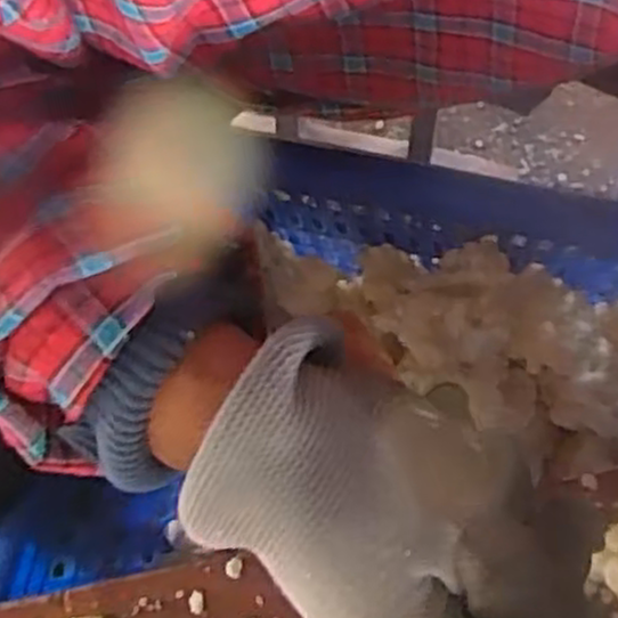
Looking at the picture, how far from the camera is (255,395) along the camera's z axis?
0.222 metres

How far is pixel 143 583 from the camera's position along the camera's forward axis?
36.2 centimetres

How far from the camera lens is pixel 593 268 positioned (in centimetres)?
51.9

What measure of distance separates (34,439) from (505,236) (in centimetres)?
31.9

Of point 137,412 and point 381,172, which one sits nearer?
point 137,412

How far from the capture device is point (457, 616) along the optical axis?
221 millimetres

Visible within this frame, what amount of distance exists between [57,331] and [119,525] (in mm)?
373

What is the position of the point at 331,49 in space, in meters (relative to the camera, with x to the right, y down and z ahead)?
(0.009, -0.098, 0.322)

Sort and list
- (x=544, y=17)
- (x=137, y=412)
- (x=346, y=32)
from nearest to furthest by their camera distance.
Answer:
(x=137, y=412) < (x=544, y=17) < (x=346, y=32)

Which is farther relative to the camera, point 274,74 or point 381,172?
point 381,172

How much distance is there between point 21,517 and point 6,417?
23.7cm

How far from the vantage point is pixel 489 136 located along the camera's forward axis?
0.772 m

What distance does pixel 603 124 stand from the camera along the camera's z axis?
0.760 m

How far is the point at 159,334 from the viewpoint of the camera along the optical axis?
0.236 m

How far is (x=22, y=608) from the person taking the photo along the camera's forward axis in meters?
0.362

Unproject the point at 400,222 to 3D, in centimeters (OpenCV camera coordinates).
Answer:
(5.8, -5.4, 53.6)

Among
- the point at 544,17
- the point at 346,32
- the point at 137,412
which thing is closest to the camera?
the point at 137,412

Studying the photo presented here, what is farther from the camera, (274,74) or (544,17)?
(274,74)

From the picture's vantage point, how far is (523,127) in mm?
772

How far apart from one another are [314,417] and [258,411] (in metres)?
0.014

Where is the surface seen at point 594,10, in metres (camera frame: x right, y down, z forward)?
(0.091, -0.095, 0.264)

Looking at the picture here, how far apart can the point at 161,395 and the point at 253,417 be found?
2.9cm

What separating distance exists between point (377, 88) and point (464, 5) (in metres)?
0.059
